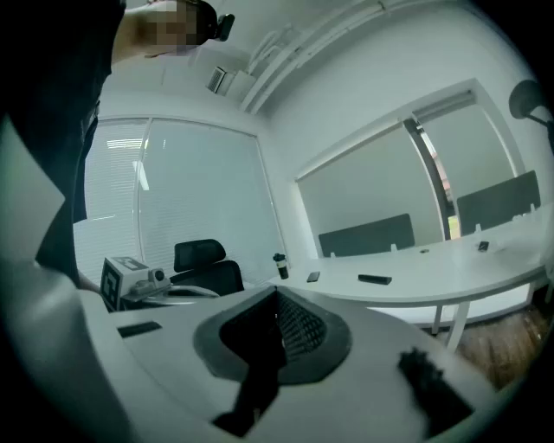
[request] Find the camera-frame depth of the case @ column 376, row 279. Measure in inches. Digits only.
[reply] 20.2
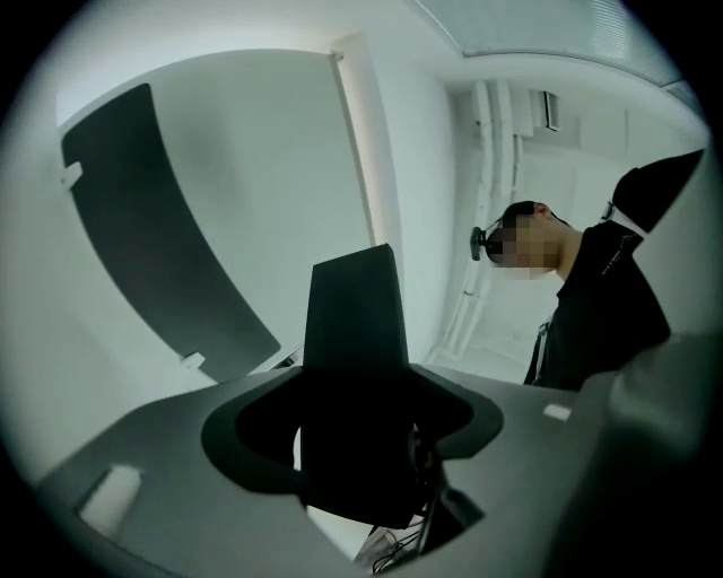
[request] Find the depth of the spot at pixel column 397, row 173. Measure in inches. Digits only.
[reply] 25.6
